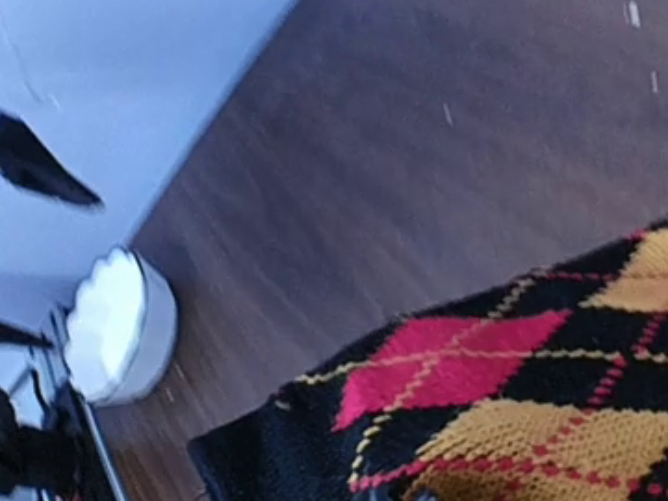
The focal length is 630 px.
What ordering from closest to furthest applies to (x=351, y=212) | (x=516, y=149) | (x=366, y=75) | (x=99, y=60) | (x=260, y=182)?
(x=516, y=149), (x=351, y=212), (x=366, y=75), (x=260, y=182), (x=99, y=60)

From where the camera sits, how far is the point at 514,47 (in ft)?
1.294

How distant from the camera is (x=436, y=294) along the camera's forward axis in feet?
1.216

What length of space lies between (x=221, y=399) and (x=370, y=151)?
217 mm

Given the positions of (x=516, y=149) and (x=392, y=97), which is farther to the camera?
(x=392, y=97)

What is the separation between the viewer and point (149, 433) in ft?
1.680

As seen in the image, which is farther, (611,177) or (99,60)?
(99,60)

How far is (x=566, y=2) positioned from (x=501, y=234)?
0.550 ft

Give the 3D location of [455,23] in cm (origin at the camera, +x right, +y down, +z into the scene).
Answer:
(9.0, -16.8, 44.1)

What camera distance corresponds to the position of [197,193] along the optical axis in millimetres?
590

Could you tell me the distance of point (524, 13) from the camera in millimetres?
399

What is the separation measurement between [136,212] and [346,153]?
311mm

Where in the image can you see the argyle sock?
[620, 386]

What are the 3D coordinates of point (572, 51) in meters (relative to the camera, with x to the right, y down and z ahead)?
(0.150, -0.124, 0.363)

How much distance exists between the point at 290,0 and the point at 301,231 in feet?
0.939

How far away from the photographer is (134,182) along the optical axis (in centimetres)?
68.1

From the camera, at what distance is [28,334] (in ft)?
1.128

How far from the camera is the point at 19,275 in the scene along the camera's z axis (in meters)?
0.677
